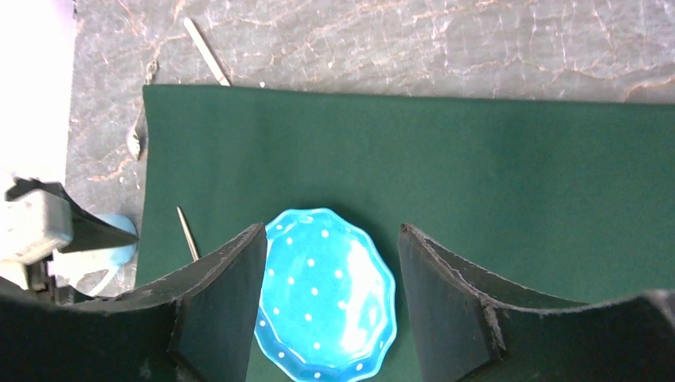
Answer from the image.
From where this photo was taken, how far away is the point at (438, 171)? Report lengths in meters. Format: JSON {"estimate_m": 0.331}
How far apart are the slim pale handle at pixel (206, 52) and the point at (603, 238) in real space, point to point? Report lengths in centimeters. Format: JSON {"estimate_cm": 50.0}
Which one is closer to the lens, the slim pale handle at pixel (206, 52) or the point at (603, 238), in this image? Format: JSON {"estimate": "point at (603, 238)"}
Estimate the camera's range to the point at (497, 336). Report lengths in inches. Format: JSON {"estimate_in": 2.3}
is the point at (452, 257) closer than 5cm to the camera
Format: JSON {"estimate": false}
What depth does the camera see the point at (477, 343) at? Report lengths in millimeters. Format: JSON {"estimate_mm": 67}
